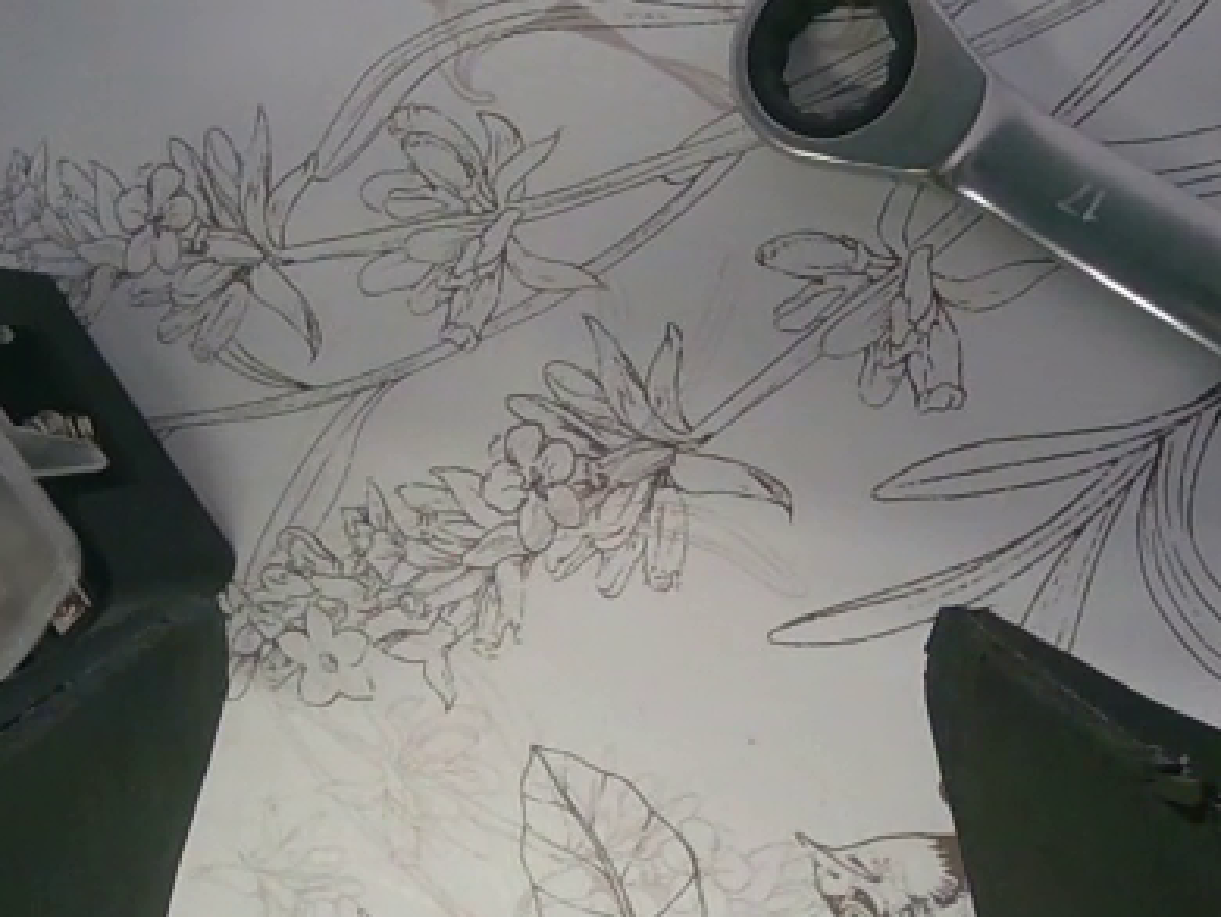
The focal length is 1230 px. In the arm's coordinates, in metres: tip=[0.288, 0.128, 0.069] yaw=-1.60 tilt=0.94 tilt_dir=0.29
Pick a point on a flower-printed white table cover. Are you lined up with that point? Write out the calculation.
Flower-printed white table cover: at (599, 427)
Going straight down, the gripper lands at: (709, 588)
Error right in the image ≈ -0.020 m
Error up in the image ≈ 0.027 m
Image right, in the arm's axes = (cos(yaw), sin(yaw)) = (cos(-1.60), sin(-1.60)) = (-0.029, -1.000)
Image up, in the arm's axes = (-sin(yaw), cos(yaw)) = (1.000, -0.029)
Move = error right * image right + error up * image up = -0.020 * (-0.029, -1.000) + 0.027 * (1.000, -0.029) = (0.028, 0.019) m
New position = tip + move = (0.288, 0.128) + (0.028, 0.019) = (0.316, 0.147) m
Length of the move = sqrt(0.028^2 + 0.019^2) = 0.034 m
Lined up (within 0.02 m)? 0.034 >= 0.02, so no
